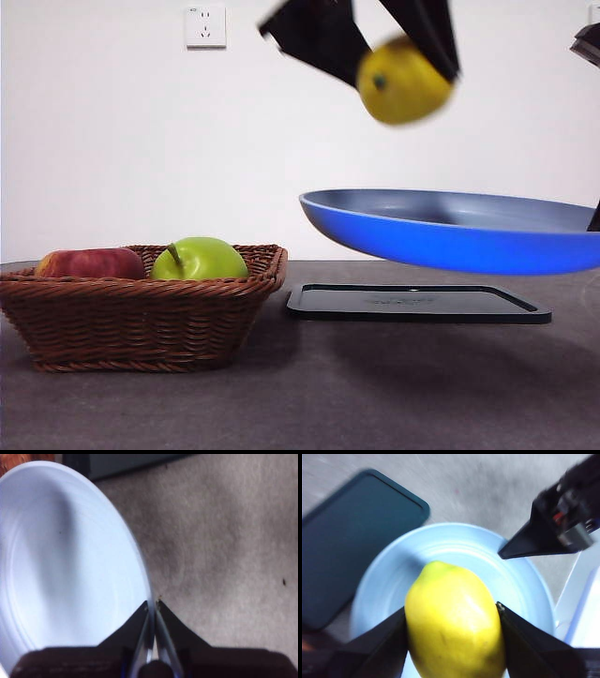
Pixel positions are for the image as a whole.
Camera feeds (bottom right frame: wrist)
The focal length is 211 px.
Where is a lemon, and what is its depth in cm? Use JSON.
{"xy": [453, 624], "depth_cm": 9.3}
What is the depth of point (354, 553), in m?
0.337
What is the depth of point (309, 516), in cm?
35.7
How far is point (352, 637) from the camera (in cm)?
29.0
